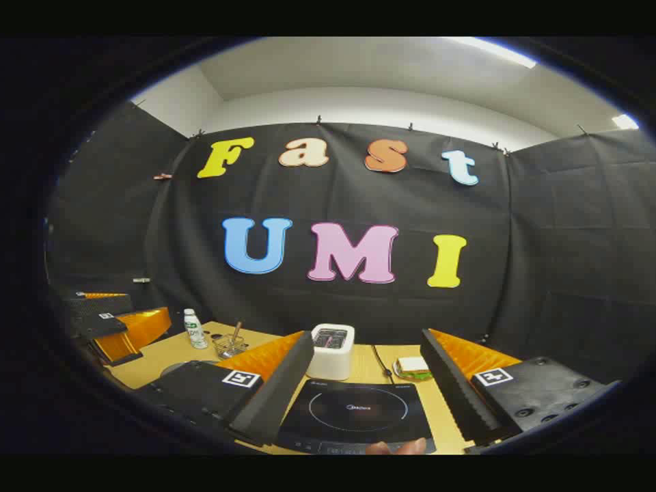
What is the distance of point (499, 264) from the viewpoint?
73.3 centimetres

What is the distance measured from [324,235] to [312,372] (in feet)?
1.872

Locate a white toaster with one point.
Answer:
(331,350)

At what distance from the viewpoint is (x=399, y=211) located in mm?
800

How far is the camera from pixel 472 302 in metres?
0.753

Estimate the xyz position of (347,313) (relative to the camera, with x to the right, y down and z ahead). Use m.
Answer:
(0.075, 0.321, 0.822)

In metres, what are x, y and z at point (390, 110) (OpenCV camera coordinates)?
(0.285, -0.871, 0.846)

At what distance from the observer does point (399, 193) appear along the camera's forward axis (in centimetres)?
80.1

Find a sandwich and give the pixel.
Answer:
[414, 367]

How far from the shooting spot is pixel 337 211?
831 millimetres

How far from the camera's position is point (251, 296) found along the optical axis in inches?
34.30

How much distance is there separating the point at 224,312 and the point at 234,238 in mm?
414

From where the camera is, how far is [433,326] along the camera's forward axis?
776mm

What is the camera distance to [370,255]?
81.1cm

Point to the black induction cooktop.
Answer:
(355,413)

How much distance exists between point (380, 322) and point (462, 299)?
404mm

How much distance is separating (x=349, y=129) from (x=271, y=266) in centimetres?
79.8
